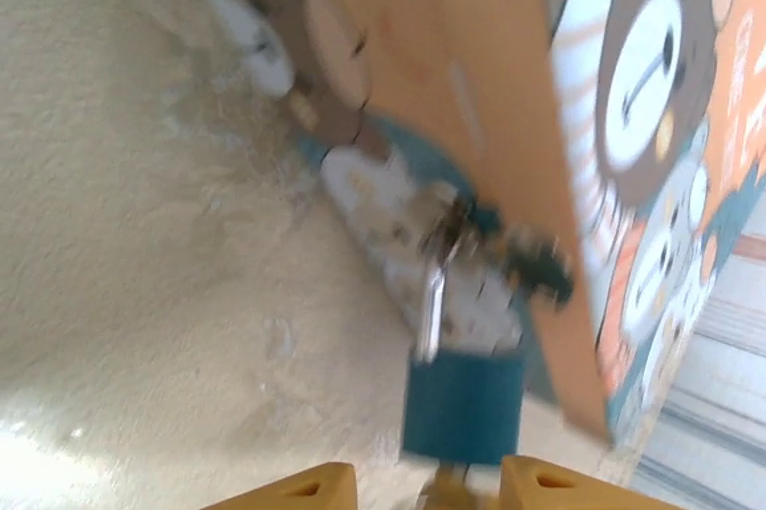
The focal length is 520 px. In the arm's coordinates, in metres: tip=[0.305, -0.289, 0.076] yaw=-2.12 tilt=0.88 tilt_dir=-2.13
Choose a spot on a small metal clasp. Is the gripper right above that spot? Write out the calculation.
Small metal clasp: at (433, 306)
Spot straight below the gripper: (240, 365)
Offset right in the picture ≈ 0.020 m
Offset up in the picture ≈ 0.024 m
Picture right, in the arm's axes = (cos(yaw), sin(yaw)) = (cos(-2.12), sin(-2.12)) = (-0.522, -0.853)
Picture up, in the arm's axes = (-sin(yaw), cos(yaw)) = (0.853, -0.522)
Move = offset right × picture right + offset up × picture up = 0.020 × (-0.522, -0.853) + 0.024 × (0.853, -0.522) = (0.010, -0.030) m
Target = tip + move = (0.305, -0.289) + (0.010, -0.030) = (0.315, -0.319) m
Length of the move = √(0.010² + (-0.030)²) = 0.032 m
Lined up (within 0.02 m)? 0.032 ≥ 0.02, so no
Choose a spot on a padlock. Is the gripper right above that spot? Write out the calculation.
Padlock: at (458, 404)
Spot straight below the gripper: (240, 365)
Offset right in the picture ≈ 0.016 m
Offset up in the picture ≈ 0.007 m (measured in the arm's xy plane; from this camera angle, the point appears below the landing spot)
Picture right, in the arm's axes = (cos(yaw), sin(yaw)) = (cos(-2.12), sin(-2.12)) = (-0.522, -0.853)
Picture up, in the arm's axes = (-sin(yaw), cos(yaw)) = (0.853, -0.522)
Move = offset right × picture right + offset up × picture up = 0.016 × (-0.522, -0.853) + 0.007 × (0.853, -0.522) = (-0.002, -0.017) m
Target = tip + move = (0.305, -0.289) + (-0.002, -0.017) = (0.303, -0.306) m
Length of the move = √((-0.002)² + (-0.017)²) = 0.017 m
Lined up (within 0.02 m)? 0.017 < 0.02, so yes
